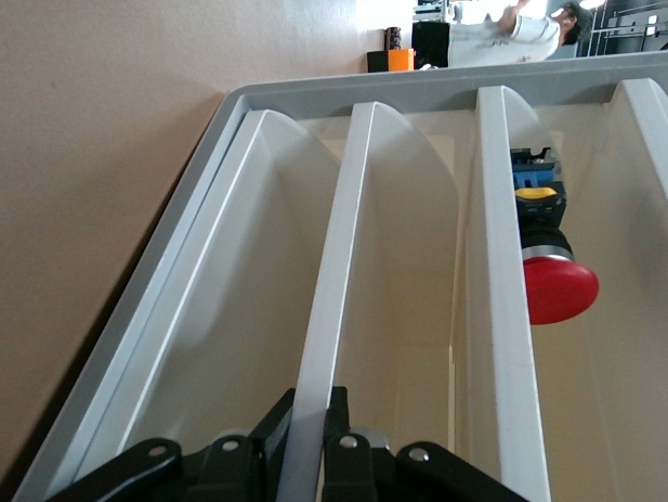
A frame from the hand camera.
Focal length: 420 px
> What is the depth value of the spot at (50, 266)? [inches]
6 in
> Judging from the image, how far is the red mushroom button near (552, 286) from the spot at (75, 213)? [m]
0.18 m
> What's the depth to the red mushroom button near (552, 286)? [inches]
6 in
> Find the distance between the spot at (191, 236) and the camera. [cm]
19 cm
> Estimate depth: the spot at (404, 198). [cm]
25 cm
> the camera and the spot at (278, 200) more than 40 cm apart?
No
